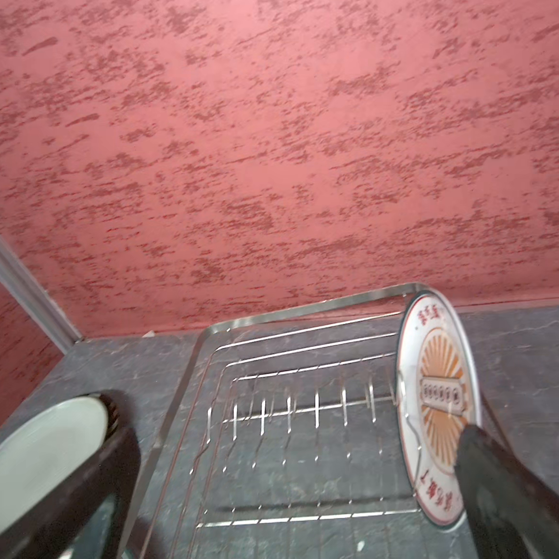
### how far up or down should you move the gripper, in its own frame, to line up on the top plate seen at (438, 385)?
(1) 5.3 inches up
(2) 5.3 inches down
(2)

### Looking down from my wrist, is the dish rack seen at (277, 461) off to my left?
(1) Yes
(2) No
(1)

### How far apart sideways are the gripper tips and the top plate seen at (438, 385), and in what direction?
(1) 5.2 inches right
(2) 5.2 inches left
(1)

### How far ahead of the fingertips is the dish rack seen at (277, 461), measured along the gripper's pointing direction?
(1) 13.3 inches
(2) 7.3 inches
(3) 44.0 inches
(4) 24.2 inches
(2)

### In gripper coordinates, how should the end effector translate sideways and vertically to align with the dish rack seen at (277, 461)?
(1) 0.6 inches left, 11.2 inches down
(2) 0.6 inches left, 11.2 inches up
(1)

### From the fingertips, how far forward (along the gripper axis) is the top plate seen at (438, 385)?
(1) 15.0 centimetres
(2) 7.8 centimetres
(1)

